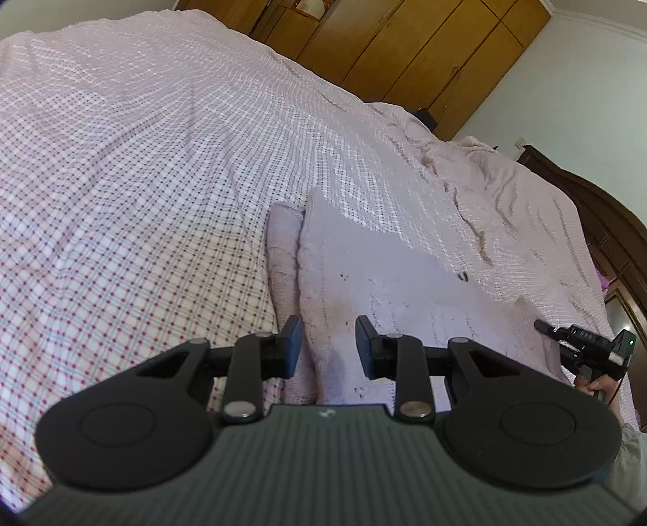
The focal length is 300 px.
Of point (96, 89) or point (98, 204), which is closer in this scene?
point (98, 204)

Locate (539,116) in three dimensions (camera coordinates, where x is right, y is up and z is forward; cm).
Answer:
(188.1, 119.5, 198.9)

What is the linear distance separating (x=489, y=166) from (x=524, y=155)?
93.9cm

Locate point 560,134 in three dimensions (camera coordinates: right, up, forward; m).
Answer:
(1.889, 0.951, 1.762)

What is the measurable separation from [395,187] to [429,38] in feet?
8.68

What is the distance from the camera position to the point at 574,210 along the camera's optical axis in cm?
112.6

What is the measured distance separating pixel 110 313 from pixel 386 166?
627 millimetres

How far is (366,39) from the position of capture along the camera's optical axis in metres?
2.23

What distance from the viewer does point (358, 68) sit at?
2.42 metres

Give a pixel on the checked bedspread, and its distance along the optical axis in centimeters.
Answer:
[140,162], 21.6 centimeters

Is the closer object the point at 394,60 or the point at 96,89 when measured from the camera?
the point at 96,89

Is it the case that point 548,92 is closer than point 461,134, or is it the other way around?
point 548,92

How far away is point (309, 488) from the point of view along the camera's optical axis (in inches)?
1.67

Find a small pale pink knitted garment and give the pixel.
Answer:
(364,279)

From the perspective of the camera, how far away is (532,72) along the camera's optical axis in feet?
6.93

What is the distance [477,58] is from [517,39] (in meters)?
0.63

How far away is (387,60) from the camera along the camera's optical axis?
2377 mm

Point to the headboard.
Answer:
[607,225]

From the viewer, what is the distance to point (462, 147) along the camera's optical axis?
5.355 feet

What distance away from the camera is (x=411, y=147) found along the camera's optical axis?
113.6 centimetres
